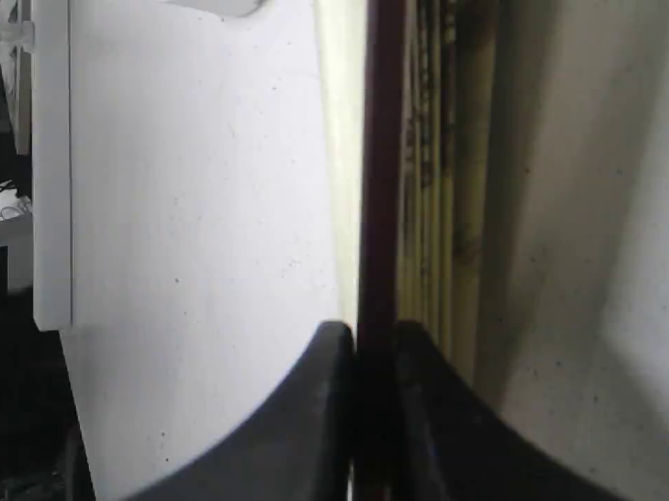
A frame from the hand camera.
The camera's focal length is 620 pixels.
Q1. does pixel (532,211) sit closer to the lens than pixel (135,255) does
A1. Yes.

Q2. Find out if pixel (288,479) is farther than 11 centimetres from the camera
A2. No.

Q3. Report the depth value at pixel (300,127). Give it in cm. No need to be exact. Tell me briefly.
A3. 23 centimetres, roughly.

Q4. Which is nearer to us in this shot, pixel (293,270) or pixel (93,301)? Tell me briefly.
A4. Pixel (293,270) is nearer.

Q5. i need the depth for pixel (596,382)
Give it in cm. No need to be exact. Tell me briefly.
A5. The camera is 12 centimetres from pixel (596,382).

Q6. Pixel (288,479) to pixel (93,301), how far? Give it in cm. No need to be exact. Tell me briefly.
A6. Straight line: 55 centimetres.

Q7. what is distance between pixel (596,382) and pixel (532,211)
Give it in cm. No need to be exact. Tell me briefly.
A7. About 4 centimetres apart.

